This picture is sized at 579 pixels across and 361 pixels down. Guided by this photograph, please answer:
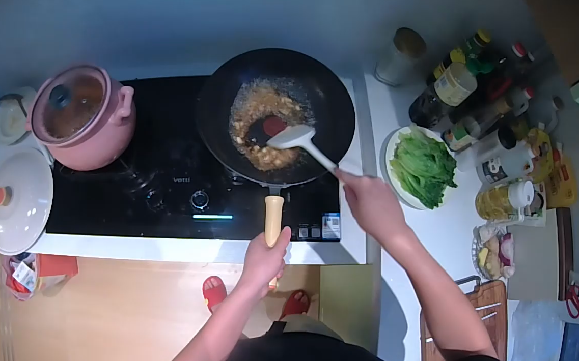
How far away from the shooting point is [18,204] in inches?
24.90

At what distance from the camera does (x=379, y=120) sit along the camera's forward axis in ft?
2.464

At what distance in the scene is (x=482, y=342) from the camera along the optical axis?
338 mm

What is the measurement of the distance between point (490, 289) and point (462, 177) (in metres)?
0.291

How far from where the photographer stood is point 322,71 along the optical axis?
2.191ft

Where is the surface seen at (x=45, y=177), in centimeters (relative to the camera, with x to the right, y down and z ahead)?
(-64.4, -3.1, 66.1)

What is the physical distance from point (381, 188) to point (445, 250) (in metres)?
0.359

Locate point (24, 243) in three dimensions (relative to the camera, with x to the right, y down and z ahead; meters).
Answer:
(-0.714, 0.148, 0.620)

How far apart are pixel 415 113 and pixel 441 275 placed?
1.574 feet

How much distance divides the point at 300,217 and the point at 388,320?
32.0cm

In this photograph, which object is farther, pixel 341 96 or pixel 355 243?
pixel 355 243

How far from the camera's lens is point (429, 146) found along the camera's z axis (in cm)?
69.5

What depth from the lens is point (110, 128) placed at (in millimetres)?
553

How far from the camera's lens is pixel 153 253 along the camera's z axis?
0.662 meters

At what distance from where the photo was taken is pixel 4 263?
909 mm

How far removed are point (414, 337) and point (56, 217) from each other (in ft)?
3.039

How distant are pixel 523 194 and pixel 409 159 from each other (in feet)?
0.963

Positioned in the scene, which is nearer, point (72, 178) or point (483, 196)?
point (72, 178)

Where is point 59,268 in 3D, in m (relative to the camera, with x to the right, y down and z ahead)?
(-1.038, 0.378, 1.112)

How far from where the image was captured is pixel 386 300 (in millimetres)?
641
